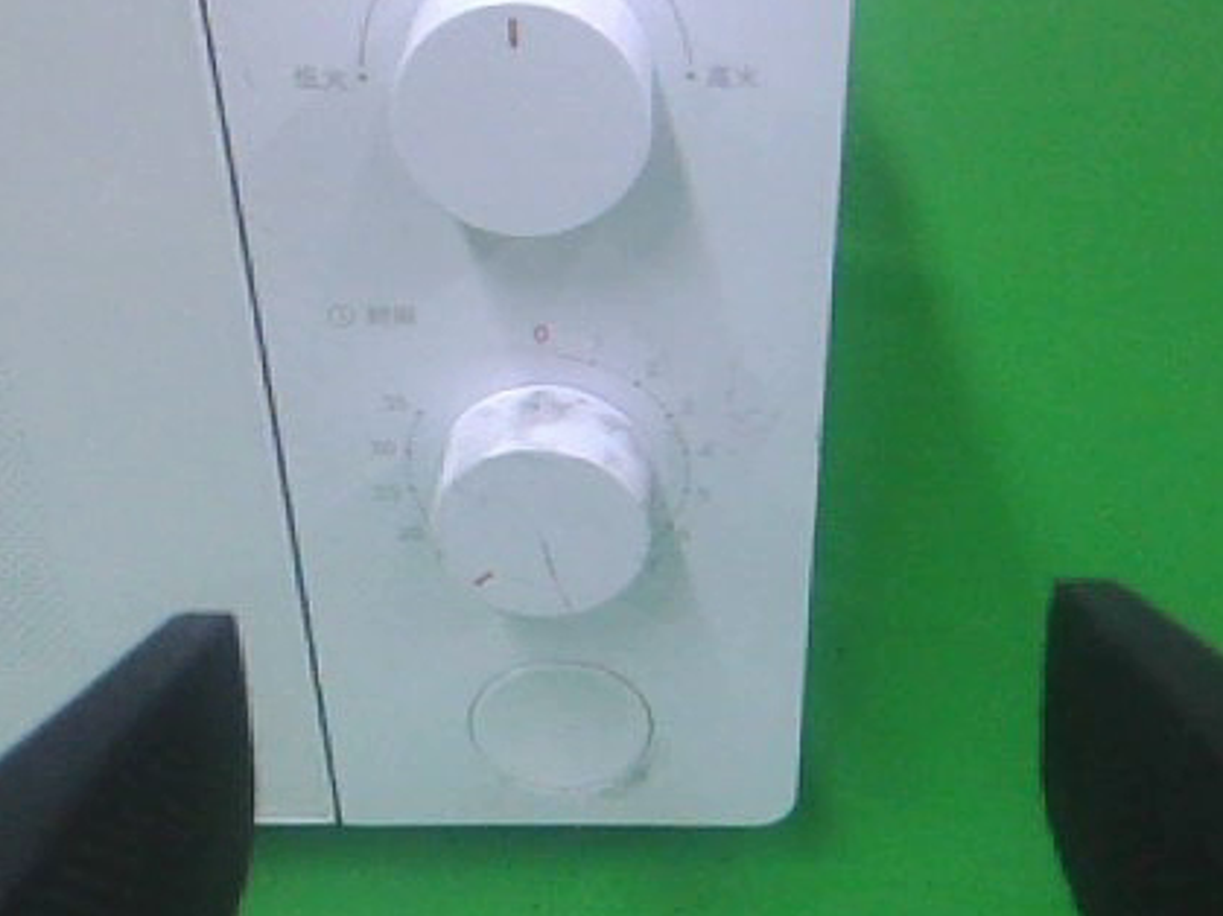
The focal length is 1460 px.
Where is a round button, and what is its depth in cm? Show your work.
Location: (558, 727)
Opposite edges: (471, 730), (652, 730)
Apparent size = 652 - 471 = 181 px
Physical size ~ 3.5 cm
Distance = focal length * physical size / apparent size = 1460 * 3.5 / 181 = 28.2 cm
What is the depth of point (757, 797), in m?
0.29
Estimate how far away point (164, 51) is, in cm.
21.3
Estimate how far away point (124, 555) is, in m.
0.26
